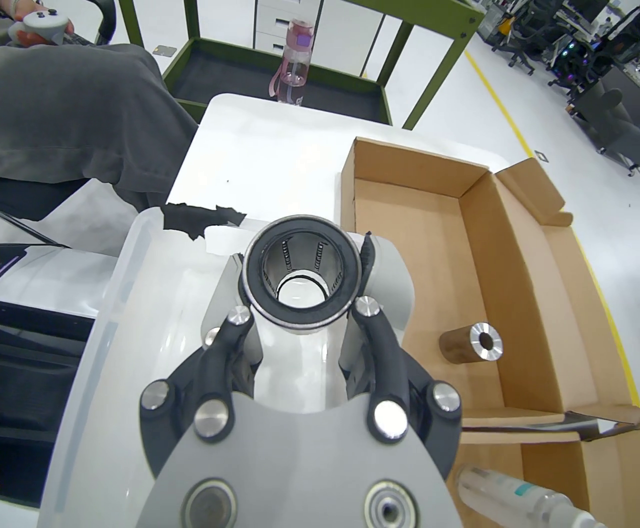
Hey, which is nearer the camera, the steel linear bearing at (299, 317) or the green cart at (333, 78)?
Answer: the steel linear bearing
